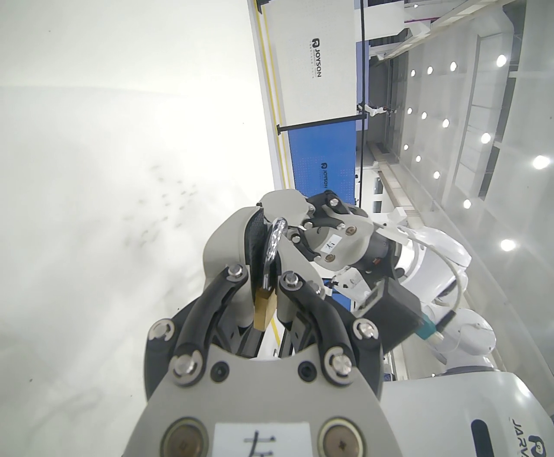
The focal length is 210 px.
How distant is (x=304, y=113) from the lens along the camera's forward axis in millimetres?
2679

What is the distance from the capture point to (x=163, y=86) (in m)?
0.217

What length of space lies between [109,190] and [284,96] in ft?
9.838

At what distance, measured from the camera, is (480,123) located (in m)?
5.811

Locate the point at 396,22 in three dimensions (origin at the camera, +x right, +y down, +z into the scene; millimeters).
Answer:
(4461, -7219, 6561)

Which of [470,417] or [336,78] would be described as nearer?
[470,417]

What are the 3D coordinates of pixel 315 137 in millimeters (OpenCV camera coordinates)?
(629, -1243, 2809)

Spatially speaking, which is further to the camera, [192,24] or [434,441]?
[434,441]

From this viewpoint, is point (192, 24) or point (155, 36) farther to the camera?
point (192, 24)

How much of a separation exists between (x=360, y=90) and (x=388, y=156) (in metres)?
7.370

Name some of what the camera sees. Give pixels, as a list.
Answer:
- silvery shackle (275, 236)
- brass lock (265, 309)

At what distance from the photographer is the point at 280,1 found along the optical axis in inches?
81.41

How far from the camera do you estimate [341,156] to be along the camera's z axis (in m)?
2.841

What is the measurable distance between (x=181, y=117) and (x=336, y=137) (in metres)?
2.881

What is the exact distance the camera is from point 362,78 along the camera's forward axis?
7.844ft

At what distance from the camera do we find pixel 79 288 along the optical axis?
14.9 cm

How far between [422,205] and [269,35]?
7262 mm

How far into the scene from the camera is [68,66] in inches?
5.20
